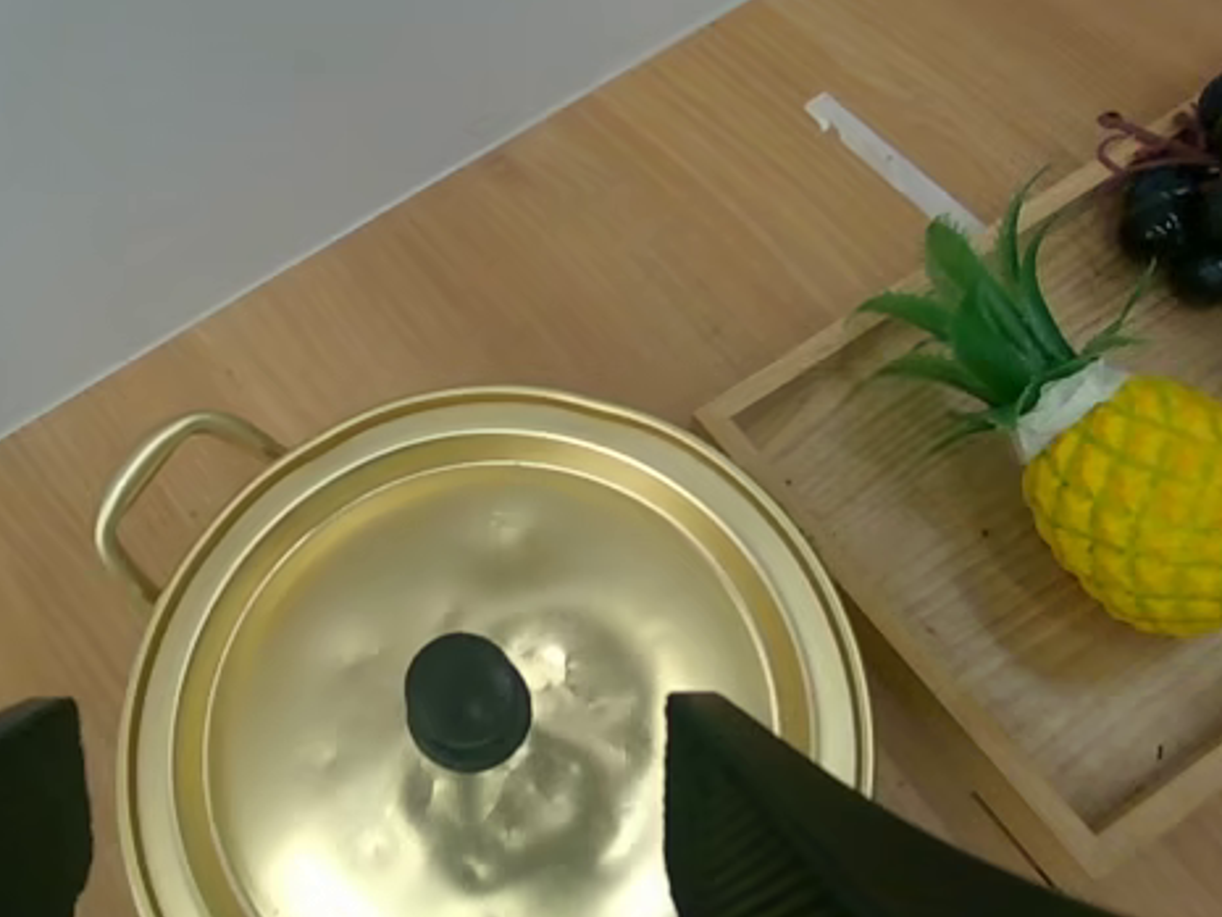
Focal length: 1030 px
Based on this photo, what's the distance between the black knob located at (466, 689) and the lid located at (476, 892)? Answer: Approx. 46 mm.
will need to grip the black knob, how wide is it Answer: Approx. 26 mm.
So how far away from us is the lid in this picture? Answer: Approx. 218 mm.
